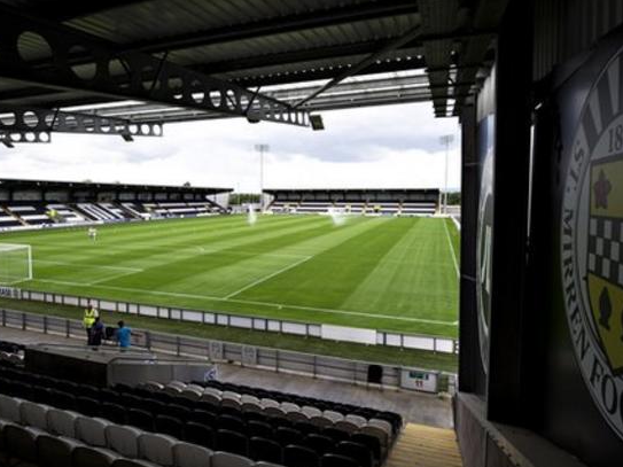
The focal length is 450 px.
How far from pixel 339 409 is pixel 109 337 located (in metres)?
8.68

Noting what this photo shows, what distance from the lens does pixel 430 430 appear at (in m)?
8.86

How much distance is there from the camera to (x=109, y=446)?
528cm

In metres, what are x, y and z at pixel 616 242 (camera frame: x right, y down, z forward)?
(2.09, 0.06, 3.06)

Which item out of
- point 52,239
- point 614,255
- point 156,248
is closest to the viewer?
point 614,255

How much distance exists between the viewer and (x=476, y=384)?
7542mm

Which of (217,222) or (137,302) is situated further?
(217,222)

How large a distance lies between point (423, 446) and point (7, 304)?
18997 mm

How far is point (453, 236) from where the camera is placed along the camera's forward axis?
43.5 m

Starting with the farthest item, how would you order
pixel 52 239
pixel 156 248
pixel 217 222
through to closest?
pixel 217 222 → pixel 52 239 → pixel 156 248

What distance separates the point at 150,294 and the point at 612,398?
67.9 feet

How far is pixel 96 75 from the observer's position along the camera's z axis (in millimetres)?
6855

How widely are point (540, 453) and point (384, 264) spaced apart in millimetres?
24689

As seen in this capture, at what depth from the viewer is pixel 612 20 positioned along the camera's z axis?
3.37 metres

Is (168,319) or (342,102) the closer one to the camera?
(342,102)

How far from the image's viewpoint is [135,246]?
36.6 meters

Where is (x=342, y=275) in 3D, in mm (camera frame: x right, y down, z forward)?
(1724, 2380, 25094)

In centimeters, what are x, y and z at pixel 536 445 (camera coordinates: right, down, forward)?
(212, 200, 420)

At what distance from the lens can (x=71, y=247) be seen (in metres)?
36.2

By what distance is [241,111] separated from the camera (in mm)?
10741

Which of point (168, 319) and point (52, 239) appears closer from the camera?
point (168, 319)

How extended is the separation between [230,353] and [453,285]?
45.7 ft

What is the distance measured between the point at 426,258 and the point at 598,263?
91.2ft
